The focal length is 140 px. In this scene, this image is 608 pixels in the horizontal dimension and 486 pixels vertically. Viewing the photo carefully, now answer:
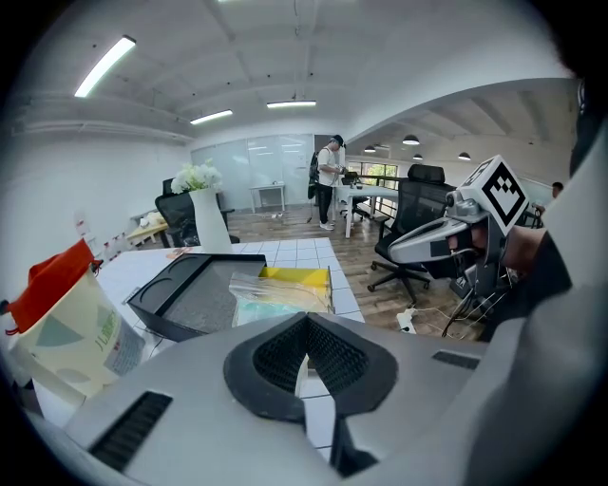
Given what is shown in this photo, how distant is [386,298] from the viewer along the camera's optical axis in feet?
3.827

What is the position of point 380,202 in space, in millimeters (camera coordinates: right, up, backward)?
(1810, 950, -3137)

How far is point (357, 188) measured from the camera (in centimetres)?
224.8

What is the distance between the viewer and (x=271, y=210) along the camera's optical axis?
4320 millimetres

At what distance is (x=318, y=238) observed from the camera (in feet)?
1.878

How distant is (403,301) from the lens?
3.625ft

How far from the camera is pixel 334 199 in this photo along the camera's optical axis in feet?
9.366

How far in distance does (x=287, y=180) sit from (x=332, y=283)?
4.392m

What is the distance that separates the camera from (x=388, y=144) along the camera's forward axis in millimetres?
3830

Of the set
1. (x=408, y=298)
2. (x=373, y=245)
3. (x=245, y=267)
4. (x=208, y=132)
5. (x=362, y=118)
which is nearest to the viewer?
(x=245, y=267)

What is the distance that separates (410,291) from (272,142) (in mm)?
4830

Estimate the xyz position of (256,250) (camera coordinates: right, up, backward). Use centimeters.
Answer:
(-17.8, -2.9, -50.6)

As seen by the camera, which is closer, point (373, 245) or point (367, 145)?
point (373, 245)

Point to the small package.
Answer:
(275, 302)

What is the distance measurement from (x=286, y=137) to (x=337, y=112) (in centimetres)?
177.9

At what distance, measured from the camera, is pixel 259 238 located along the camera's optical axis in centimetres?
248.6

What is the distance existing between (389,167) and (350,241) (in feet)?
13.187

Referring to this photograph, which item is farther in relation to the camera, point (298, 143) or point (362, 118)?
point (298, 143)
